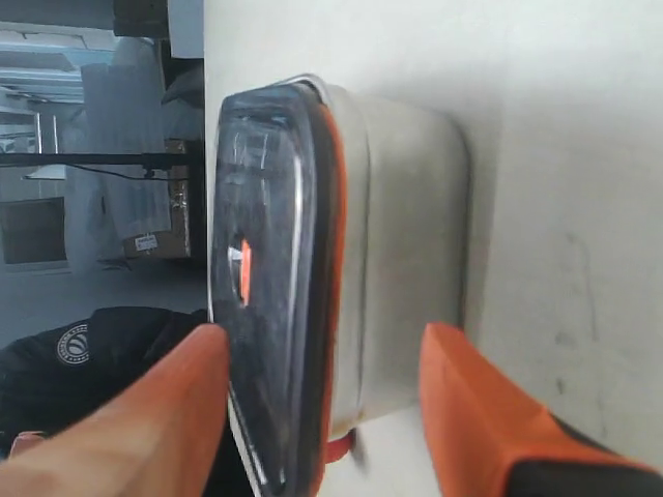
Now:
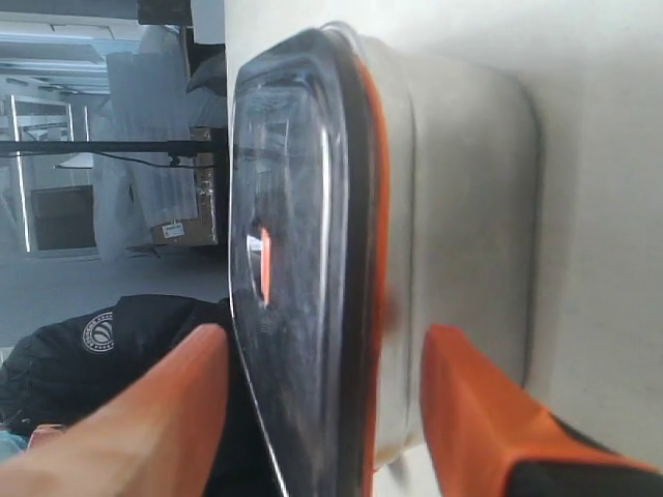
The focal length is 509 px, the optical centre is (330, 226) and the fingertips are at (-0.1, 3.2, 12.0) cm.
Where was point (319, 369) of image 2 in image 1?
[288, 354]
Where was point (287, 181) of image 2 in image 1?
[266, 202]
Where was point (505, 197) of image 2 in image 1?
[441, 216]
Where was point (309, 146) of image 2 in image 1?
[285, 173]
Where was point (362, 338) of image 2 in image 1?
[322, 327]
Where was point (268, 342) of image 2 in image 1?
[246, 336]
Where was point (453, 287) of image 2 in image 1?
[398, 287]
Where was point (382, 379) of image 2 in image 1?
[338, 362]
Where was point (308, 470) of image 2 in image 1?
[275, 441]
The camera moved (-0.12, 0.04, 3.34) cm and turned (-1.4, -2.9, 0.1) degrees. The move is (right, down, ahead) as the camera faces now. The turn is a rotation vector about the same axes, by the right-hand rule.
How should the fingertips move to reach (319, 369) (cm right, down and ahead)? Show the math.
Same point in image 1: (288, 354)
Lens distortion: small
Corrected for the turn = (288, 354) rotated by (1.4, 2.9, -0.1) degrees = (314, 341)
Shift in y = 341 - 369 = -28 px
Pixels from centre = 341 - 226 = 115 px
Depth = (focal length · move down - pixels from centre · move ahead) / shift = (509 · 0.04 - 115 · 3.34) / (-28) = (20.36 - 384.1) / (-28) = -363.74 / (-28) = 13.0 cm
Right of the camera = (x - centre x) · depth / focal length = (319 - 330) · 13.0 / 509 = -0.3 cm
Down from the camera = (y - centre y) · depth / focal length = (369 - 226) · 13.0 / 509 = 3.7 cm
From the fingertips = (right, down, depth) - fingertips = (-0.3, 3.7, 13.0) - (-0.1, 3.2, 12.0) = (-0.2, 0.5, 1.0) cm
Between the fingers? maybe
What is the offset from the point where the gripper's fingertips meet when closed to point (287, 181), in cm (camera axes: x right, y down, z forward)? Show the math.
Same point in image 1: (266, 202)
Lens distortion: small
Corrected for the turn = (266, 202) rotated by (1.4, 2.9, -0.1) degrees = (292, 190)
Shift in y = 190 - 181 = 9 px, too small to triangulate
Estimated depth ≈ 16.0 cm
Right of the camera = (x - centre x) · depth / focal length = (287 - 330) · 16.0 / 509 = -1.4 cm
Down from the camera = (y - centre y) · depth / focal length = (181 - 226) · 16.0 / 509 = -1.4 cm
From the fingertips = (right, down, depth) - fingertips = (-1.4, -1.4, 16.0) - (-0.1, 3.2, 12.0) = (-1.3, -4.6, 4.0) cm
Between the fingers? no
